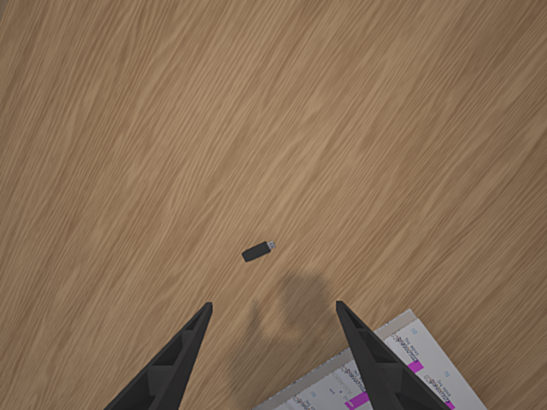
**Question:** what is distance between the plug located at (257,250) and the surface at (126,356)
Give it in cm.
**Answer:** 21.5 centimetres

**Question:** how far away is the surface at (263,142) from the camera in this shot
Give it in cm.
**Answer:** 24.8 centimetres

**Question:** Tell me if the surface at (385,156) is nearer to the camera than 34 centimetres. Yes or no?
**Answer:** yes

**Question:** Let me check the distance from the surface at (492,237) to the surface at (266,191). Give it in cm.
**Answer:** 24.7 centimetres

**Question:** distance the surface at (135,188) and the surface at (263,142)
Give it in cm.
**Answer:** 14.5 centimetres

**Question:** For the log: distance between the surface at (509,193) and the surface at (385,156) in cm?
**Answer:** 13.5 centimetres

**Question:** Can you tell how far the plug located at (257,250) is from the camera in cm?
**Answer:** 26.4 centimetres

